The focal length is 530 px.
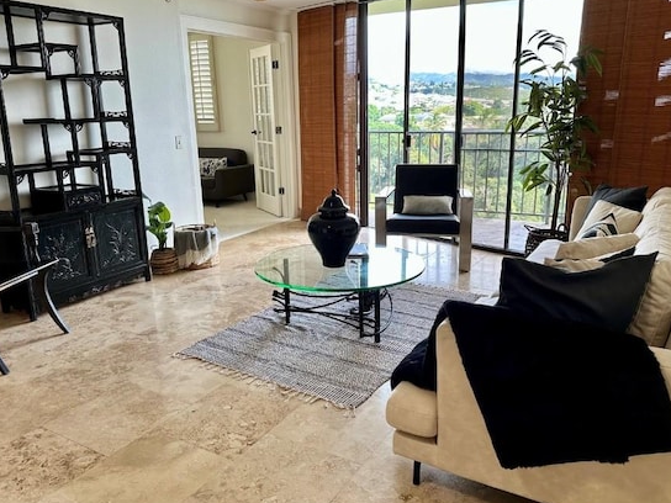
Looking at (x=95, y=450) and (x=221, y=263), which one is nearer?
(x=95, y=450)

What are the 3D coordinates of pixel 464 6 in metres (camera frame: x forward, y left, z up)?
(4.50, -1.11, 2.11)

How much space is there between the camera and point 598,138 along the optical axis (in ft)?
13.0

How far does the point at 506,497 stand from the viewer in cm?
181

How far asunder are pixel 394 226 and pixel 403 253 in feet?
2.95

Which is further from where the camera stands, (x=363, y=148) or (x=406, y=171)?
(x=363, y=148)

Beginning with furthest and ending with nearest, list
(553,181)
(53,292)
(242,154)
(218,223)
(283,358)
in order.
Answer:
(242,154) → (218,223) → (553,181) → (53,292) → (283,358)

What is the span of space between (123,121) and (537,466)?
11.5 feet

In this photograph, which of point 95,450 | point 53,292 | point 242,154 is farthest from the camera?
point 242,154

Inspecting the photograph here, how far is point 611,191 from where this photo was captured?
10.5 feet

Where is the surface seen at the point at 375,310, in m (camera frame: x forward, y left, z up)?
(3.02, -0.23, -0.33)

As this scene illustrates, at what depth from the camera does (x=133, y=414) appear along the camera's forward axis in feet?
7.72

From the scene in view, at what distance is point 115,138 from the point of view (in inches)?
168

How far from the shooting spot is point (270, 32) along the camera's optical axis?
5610 mm

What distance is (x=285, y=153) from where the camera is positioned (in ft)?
20.1

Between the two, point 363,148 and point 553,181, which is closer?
point 553,181

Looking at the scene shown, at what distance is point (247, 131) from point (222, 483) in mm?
6201

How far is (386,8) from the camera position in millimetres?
5222

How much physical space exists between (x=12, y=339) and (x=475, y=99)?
4.00 meters

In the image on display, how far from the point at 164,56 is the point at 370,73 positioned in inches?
81.0

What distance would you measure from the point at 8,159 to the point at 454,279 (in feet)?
10.3

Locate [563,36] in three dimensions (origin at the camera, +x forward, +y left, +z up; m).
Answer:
(4.07, -1.77, 1.67)

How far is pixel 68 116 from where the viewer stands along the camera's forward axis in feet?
12.1
